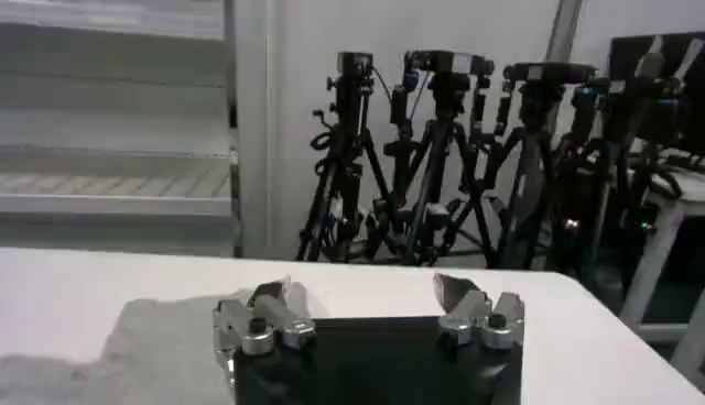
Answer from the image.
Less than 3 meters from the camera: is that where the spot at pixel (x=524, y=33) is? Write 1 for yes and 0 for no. 1
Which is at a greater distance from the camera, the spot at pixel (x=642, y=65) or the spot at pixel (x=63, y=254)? The spot at pixel (x=642, y=65)
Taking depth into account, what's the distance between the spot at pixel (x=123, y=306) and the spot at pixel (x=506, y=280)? 0.429 meters
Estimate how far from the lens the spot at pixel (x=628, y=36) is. 1.369 meters
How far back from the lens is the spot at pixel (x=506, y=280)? 0.456 meters
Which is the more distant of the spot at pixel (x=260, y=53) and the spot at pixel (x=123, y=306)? The spot at pixel (x=260, y=53)
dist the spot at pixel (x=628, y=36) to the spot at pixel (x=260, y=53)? 1.362 meters
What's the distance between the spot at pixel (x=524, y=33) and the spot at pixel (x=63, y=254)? 1.539 meters
